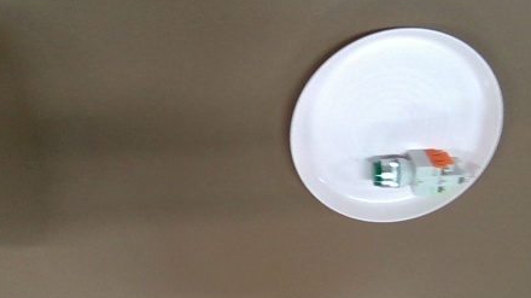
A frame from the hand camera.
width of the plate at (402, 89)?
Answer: Roughly 18.5 centimetres.
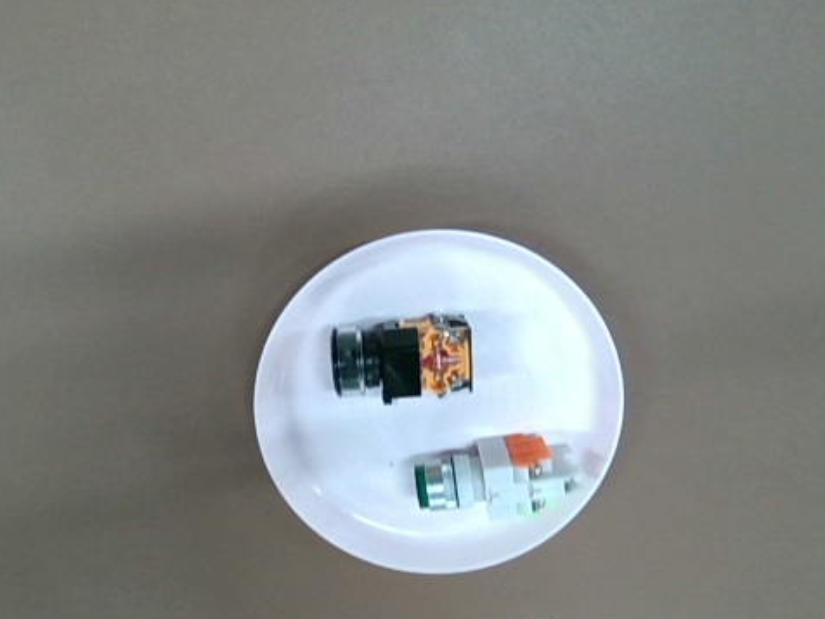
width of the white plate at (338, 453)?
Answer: Roughly 18.6 centimetres.
